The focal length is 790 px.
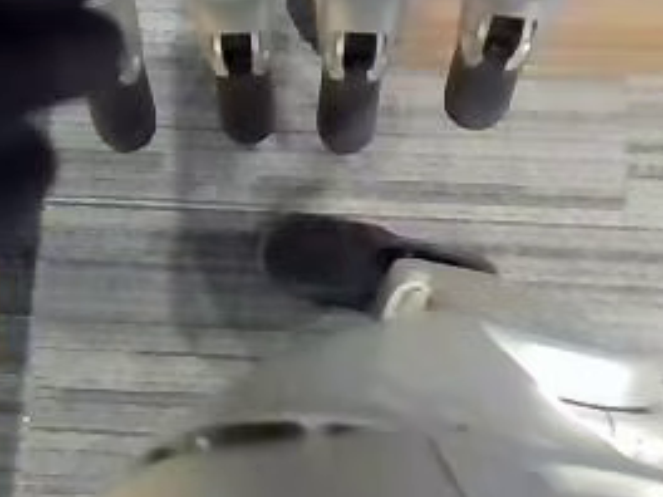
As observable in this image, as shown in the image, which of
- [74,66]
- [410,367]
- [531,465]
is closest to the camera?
[74,66]

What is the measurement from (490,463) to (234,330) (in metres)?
0.498

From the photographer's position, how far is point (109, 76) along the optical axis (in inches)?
3.07

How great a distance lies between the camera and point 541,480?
100 mm

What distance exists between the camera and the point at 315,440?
0.334ft

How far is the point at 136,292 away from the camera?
59.0 centimetres

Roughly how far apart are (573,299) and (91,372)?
0.354m

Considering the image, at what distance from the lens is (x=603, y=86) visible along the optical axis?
1.887 feet

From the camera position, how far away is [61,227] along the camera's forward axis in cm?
59.2

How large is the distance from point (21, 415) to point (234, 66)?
0.510 metres

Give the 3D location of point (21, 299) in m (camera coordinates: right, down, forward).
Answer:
(-0.238, 0.040, 0.592)

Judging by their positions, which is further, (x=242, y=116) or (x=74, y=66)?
(x=242, y=116)

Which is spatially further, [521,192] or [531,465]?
[521,192]

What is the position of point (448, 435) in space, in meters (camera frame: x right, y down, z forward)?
(0.014, 0.023, 0.103)

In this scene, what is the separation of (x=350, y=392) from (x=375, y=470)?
4.4 centimetres

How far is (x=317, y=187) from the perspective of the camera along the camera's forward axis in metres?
0.586

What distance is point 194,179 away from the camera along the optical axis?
1.931ft

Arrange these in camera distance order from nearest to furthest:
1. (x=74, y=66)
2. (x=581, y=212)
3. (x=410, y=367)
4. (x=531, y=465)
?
(x=74, y=66) < (x=531, y=465) < (x=410, y=367) < (x=581, y=212)

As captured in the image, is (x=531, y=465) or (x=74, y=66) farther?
(x=531, y=465)

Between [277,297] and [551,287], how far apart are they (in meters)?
0.195

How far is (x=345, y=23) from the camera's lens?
5.96 inches

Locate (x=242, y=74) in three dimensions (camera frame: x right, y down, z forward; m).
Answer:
(-0.019, -0.037, 0.162)

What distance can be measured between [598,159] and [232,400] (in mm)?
496
